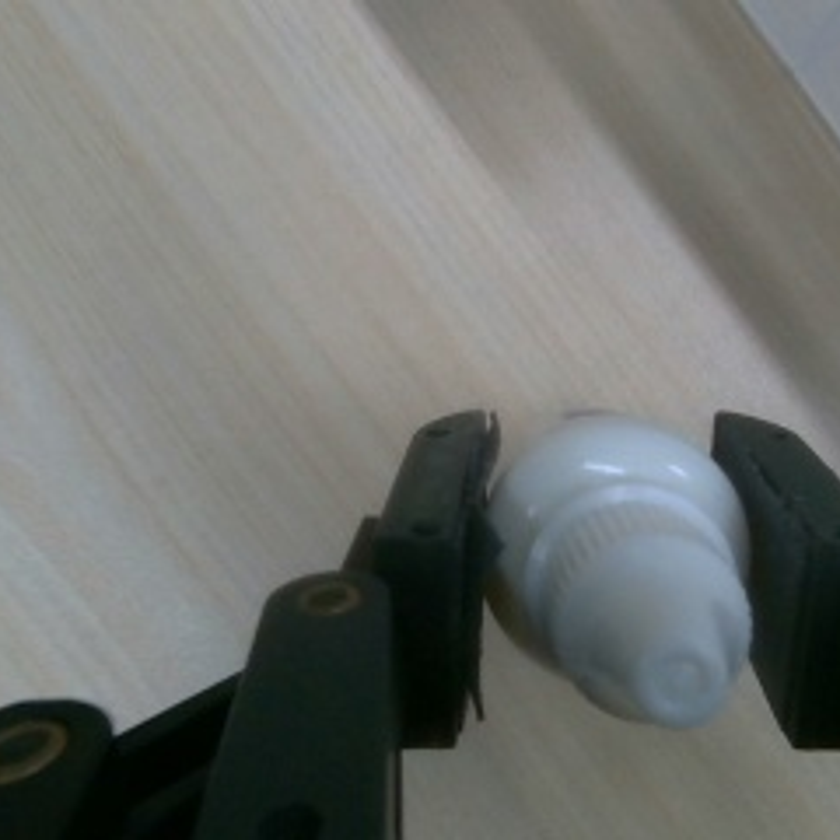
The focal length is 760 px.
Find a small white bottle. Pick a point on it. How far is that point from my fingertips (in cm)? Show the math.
Where the fingertips would meet: pixel (587, 464), depth ≈ 11.2 cm
Small white bottle: pixel (614, 509), depth ≈ 7.7 cm
Ahead = object depth − fingertip depth = 7.7 − 11.2 = -3.5 cm
Right of the fingertips ≈ 0.0 cm
Down from the fingertips ≈ 0.3 cm
Straight-line distance = √(ahead² + right² + down²) = √((-3.5)² + 0.0² + 0.3²) = 3.5 cm
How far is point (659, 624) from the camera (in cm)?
6.7
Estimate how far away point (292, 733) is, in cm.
5.4
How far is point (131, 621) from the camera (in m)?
0.140
